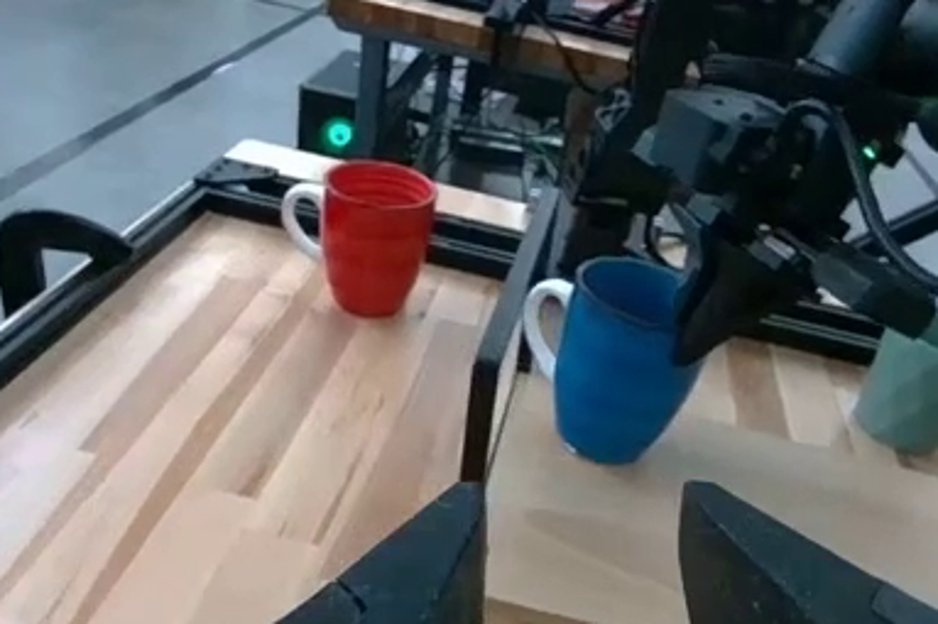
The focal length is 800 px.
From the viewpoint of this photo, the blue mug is 44.5 centimetres away.
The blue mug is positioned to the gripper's right.
